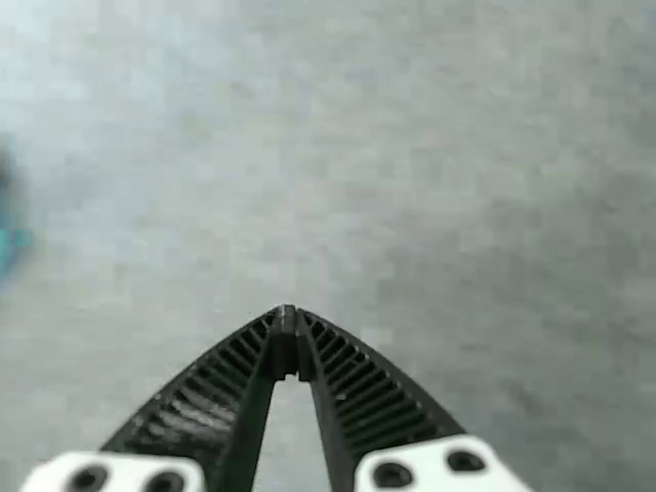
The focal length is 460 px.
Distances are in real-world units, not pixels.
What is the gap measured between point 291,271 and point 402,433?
10.5 centimetres

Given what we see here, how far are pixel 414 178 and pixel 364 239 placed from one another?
29 millimetres

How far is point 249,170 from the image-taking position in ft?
0.657

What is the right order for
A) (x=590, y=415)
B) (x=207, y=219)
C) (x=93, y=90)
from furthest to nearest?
(x=93, y=90), (x=207, y=219), (x=590, y=415)

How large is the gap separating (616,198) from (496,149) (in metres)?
0.040

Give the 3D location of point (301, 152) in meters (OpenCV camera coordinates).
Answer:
(-0.006, -0.037, 0.192)

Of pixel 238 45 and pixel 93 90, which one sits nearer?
pixel 238 45

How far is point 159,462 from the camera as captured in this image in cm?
7.3

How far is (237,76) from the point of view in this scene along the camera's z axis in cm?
21.3

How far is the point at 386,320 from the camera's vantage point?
0.542ft

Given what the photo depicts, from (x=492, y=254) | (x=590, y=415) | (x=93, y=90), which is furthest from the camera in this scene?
(x=93, y=90)

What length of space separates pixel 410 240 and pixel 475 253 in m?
0.022

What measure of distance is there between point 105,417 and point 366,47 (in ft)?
0.630

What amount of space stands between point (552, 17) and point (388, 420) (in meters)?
0.154

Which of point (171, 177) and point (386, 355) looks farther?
point (171, 177)

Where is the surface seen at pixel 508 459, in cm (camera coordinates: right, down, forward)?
(5.8, 6.6, 14.2)

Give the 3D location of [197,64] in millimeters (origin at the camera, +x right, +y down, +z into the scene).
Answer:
(-57, -84, 223)

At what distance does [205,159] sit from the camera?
8.28 inches

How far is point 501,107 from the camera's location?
166 millimetres

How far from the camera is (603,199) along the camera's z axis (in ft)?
0.486

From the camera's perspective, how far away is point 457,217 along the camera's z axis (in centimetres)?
16.4

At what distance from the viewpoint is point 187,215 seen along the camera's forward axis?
0.682ft

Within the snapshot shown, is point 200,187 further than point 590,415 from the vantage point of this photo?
Yes
